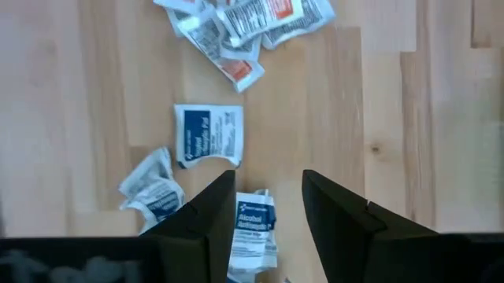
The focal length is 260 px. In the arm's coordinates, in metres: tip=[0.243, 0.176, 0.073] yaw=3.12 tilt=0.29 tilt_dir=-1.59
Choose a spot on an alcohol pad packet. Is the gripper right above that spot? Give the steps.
Alcohol pad packet: pixel (209, 123)
Where the gripper would land: (265, 156)
Offset right in the picture ≈ -0.042 m
Offset up in the picture ≈ 0.024 m
Picture right, in the arm's axes = (cos(yaw), sin(yaw)) = (cos(3.12), sin(3.12)) = (-1.000, 0.022)
Picture up, in the arm's axes = (-sin(yaw), cos(yaw)) = (-0.022, -1.000)
Move = offset right × picture right + offset up × picture up = -0.042 × (-1.000, 0.022) + 0.024 × (-0.022, -1.000) = (0.041, -0.025) m
New position = tip + move = (0.243, 0.176) + (0.041, -0.025) = (0.284, 0.151) m
Length of the move = √(0.041² + (-0.025)²) = 0.048 m
Lined up (within 0.02 m)? 0.048 ≥ 0.02, so no
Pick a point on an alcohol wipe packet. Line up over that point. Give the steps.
Alcohol wipe packet: pixel (153, 192)
Where the gripper would land: (265, 156)
Offset right in the picture ≈ -0.081 m
Offset up in the picture ≈ -0.026 m
Picture right, in the arm's axes = (cos(yaw), sin(yaw)) = (cos(3.12), sin(3.12)) = (-1.000, 0.022)
Picture up, in the arm's axes = (-sin(yaw), cos(yaw)) = (-0.022, -1.000)
Move = offset right × picture right + offset up × picture up = -0.081 × (-1.000, 0.022) + (-0.026) × (-0.022, -1.000) = (0.082, 0.024) m
New position = tip + move = (0.243, 0.176) + (0.082, 0.024) = (0.325, 0.200) m
Length of the move = √(0.082² + 0.024²) = 0.085 m
Lined up to begin with (within 0.02 m)? 0.085 ≥ 0.02, so no
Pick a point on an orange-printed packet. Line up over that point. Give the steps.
Orange-printed packet: pixel (201, 27)
Where the gripper would land: (265, 156)
Offset right in the picture ≈ -0.045 m
Offset up in the picture ≈ 0.089 m
Picture right, in the arm's axes = (cos(yaw), sin(yaw)) = (cos(3.12), sin(3.12)) = (-1.000, 0.022)
Picture up, in the arm's axes = (-sin(yaw), cos(yaw)) = (-0.022, -1.000)
Move = offset right × picture right + offset up × picture up = -0.045 × (-1.000, 0.022) + 0.089 × (-0.022, -1.000) = (0.043, -0.090) m
New position = tip + move = (0.243, 0.176) + (0.043, -0.090) = (0.286, 0.086) m
Length of the move = √(0.043² + (-0.090)²) = 0.100 m
Lined up to begin with (within 0.02 m)? 0.100 ≥ 0.02, so no
